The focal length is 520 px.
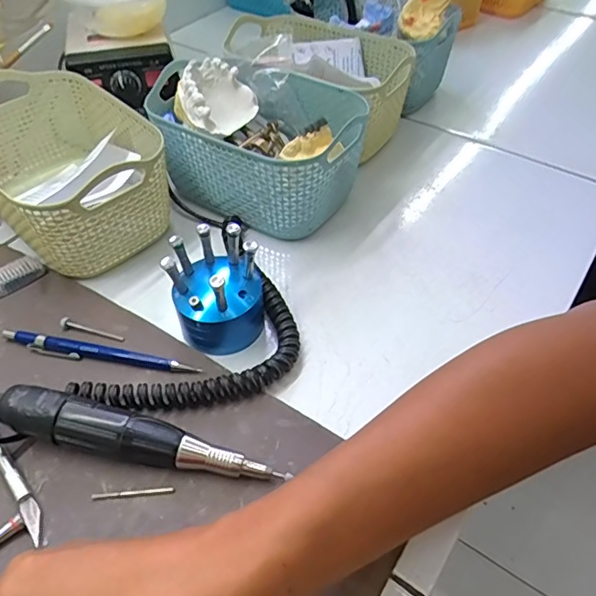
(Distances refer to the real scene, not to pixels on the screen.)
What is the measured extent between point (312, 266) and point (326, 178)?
0.068 m

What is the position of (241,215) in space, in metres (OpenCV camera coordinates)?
(-0.046, -0.066, 0.422)

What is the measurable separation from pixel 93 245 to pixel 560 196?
393mm

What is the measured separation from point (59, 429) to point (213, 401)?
0.087 metres

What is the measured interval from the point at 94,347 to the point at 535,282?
32.4 cm

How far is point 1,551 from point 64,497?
3.7cm

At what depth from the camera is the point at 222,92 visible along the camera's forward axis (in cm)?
43.9

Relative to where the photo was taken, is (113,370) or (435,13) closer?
(113,370)

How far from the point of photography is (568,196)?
45.9cm

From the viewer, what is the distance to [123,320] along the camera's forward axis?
366mm

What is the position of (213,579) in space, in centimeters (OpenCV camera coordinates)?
(-3.1, 10.1, 18.8)

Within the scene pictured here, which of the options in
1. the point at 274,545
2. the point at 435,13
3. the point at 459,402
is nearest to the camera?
the point at 274,545

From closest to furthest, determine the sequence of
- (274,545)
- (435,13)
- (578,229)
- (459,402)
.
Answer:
(274,545) < (459,402) < (578,229) < (435,13)

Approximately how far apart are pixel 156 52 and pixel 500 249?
350 millimetres

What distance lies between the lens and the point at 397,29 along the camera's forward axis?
52.7cm

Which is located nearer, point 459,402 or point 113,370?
point 459,402

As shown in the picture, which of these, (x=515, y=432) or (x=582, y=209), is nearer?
(x=515, y=432)

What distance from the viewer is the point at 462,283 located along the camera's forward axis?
1.299ft

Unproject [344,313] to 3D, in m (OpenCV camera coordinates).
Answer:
(0.034, 0.011, 0.375)

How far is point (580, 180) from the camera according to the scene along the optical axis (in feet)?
1.565

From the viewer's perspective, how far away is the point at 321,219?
42.1cm

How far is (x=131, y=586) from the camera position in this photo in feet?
0.613

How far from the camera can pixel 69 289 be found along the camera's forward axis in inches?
15.29
